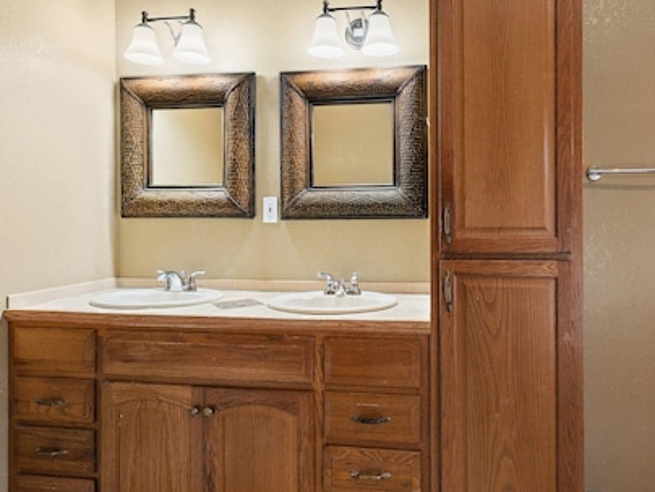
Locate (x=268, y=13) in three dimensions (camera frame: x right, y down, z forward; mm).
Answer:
(-251, -1010, 2269)

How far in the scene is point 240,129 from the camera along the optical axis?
90.3 inches

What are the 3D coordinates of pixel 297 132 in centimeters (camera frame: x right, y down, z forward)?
(-12, -49, 223)

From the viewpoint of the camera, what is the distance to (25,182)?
6.59ft

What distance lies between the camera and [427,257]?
215 centimetres

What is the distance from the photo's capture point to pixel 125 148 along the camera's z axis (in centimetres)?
245

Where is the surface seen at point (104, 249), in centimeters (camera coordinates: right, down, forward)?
(-97, 1, 243)

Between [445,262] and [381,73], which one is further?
[381,73]

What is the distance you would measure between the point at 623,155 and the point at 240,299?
62.8 inches

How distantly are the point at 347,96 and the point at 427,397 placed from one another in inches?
49.0

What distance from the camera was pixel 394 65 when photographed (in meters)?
2.12

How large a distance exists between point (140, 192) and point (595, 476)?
2.25 meters

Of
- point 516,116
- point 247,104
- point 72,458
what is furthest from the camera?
point 247,104

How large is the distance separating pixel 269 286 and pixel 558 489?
1348 millimetres

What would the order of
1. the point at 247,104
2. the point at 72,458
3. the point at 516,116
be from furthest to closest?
the point at 247,104
the point at 72,458
the point at 516,116

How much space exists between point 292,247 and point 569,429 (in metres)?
1.29

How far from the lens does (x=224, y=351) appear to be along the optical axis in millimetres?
1756

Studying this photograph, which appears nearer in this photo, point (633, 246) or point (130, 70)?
point (633, 246)

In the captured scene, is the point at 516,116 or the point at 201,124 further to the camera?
the point at 201,124

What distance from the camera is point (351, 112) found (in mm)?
2185

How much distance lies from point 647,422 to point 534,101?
135 centimetres

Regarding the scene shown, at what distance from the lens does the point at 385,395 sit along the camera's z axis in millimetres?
1629

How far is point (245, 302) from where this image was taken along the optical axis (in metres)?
2.03
